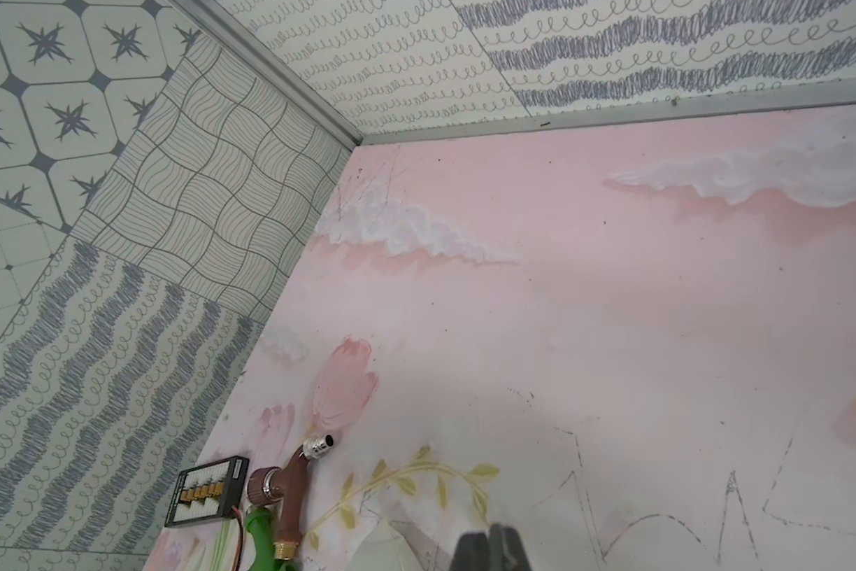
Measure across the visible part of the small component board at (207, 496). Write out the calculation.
True span ≈ 7.4 cm
Opposite edges: (202, 465), (211, 519)
Span in the image = √((211 - 202)² + (519 - 465)²) = 55 px
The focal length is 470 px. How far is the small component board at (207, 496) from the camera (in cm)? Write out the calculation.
Depth = focal length · true span / span in the image = 470 · 7.4 / 55 = 63.2 cm
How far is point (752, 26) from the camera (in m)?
0.364
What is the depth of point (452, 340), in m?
0.484
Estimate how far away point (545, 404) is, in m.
0.391
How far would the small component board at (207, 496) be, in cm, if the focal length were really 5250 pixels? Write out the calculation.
Depth = focal length · true span / span in the image = 5250 · 7.4 / 55 = 706.4 cm
